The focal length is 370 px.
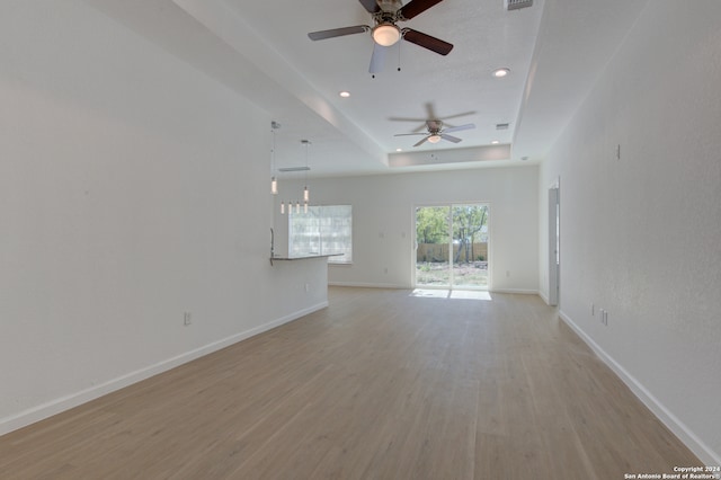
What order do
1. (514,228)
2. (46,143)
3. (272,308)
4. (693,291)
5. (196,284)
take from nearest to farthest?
(693,291) < (46,143) < (196,284) < (272,308) < (514,228)

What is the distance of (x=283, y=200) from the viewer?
32.4 feet

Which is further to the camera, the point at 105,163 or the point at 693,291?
the point at 105,163

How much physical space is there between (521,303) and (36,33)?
22.8 feet

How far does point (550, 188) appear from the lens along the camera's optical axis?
6.44 meters

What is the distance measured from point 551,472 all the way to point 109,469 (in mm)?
2164

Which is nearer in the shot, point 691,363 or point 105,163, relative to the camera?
point 691,363

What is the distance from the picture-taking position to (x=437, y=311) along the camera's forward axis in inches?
232

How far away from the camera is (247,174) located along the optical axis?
438cm

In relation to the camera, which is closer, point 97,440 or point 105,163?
point 97,440

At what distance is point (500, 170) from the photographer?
810 cm

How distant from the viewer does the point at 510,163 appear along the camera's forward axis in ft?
25.5

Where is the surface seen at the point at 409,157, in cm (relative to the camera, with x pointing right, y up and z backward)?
(105, 177, -794)

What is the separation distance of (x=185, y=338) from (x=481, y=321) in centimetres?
374

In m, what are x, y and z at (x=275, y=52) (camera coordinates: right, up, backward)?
(-0.85, 1.87, -3.70)

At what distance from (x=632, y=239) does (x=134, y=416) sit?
12.3 feet

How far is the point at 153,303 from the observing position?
3.13 metres

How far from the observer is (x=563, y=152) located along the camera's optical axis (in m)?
5.27

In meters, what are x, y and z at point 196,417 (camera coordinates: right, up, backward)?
(-1.05, -1.14, -2.39)

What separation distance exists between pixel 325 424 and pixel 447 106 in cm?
435

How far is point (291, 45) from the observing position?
3.60m

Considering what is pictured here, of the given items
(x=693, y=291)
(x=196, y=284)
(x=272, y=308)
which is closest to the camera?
(x=693, y=291)

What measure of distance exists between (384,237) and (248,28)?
20.1 feet
